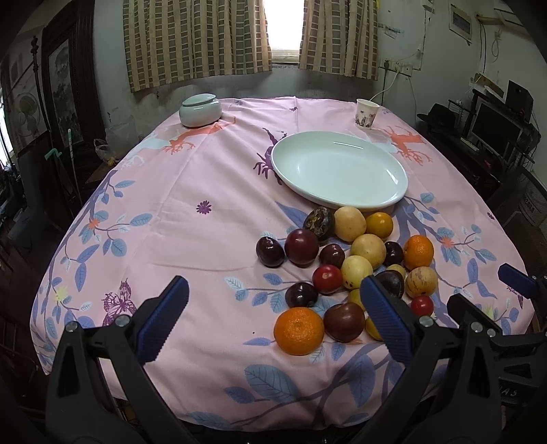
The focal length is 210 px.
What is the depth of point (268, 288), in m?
0.221
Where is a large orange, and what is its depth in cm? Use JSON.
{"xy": [299, 330], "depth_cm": 15.6}
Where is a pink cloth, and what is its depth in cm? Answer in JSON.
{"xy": [187, 205], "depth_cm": 31.8}
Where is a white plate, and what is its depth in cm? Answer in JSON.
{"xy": [337, 170], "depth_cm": 37.6}
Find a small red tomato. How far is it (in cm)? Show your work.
Pixel: (327, 276)
Opposite edges: (316, 289), (338, 268)
Size in the image = √((338 − 316)² + (289 − 268)²) = 30 px
Real size ≈ 3.1 cm
Distance = focal length × real size / size in the image = 210 × 3.1 / 30 = 21.7 cm
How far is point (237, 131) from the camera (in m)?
0.521
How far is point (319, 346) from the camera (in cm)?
16.5
